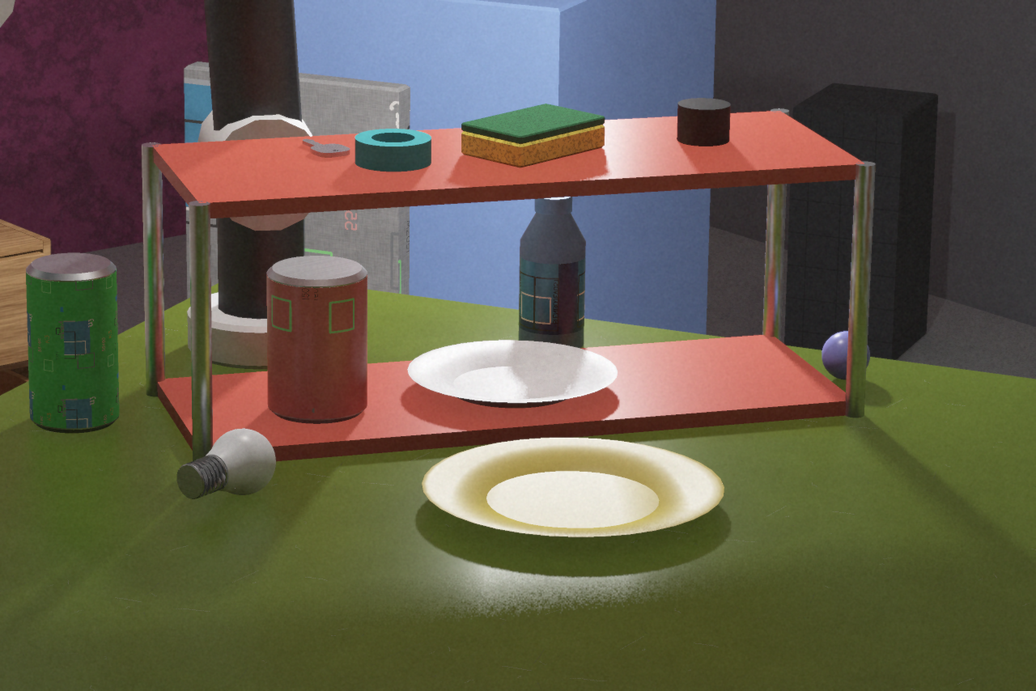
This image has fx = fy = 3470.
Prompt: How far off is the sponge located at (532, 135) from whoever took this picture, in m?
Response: ~2.54 meters.

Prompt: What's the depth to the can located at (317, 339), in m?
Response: ~2.53 meters.

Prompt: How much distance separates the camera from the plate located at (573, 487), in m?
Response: ~2.44 meters.

